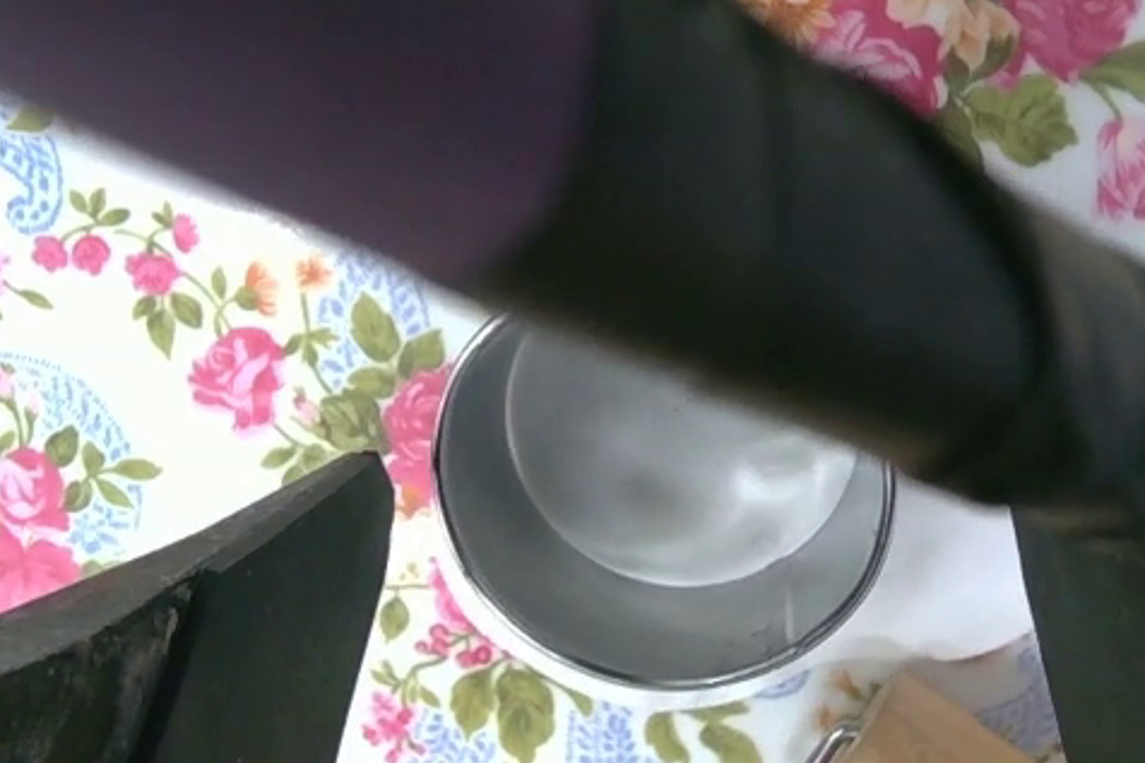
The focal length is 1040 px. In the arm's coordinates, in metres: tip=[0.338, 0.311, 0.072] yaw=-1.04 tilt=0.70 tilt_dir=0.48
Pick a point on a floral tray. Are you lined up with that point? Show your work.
Floral tray: at (44, 350)
Where the gripper would land if it went straight down: (694, 396)
Error right in the image ≈ -0.125 m
Error up in the image ≈ 0.007 m
Image right, in the arm's axes = (cos(yaw), sin(yaw)) = (cos(-1.04), sin(-1.04)) = (0.506, -0.862)
Image up, in the arm's axes = (-sin(yaw), cos(yaw)) = (0.862, 0.506)
Move = error right · image right + error up · image up = -0.125 · (0.506, -0.862) + 0.007 · (0.862, 0.506) = (-0.057, 0.111) m
New position = tip + move = (0.338, 0.311) + (-0.057, 0.111) = (0.281, 0.422) m
Distance to move = √((-0.057)² + 0.111²) = 0.125 m
Lined up (within 0.02 m)? 0.125 ≥ 0.02, so no
